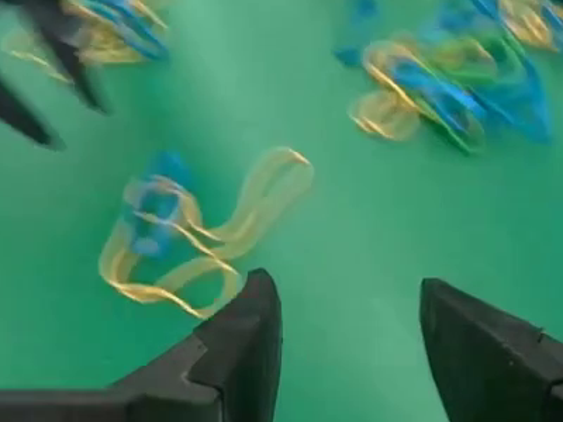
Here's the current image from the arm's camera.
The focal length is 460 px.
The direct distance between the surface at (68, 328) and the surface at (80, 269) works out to four centimetres.
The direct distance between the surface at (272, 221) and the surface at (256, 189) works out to three centimetres.
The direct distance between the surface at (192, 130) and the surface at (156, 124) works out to three centimetres.
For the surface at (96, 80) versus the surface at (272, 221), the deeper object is the surface at (96, 80).
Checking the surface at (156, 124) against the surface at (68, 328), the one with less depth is the surface at (68, 328).
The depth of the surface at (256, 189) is twenty-nine centimetres.
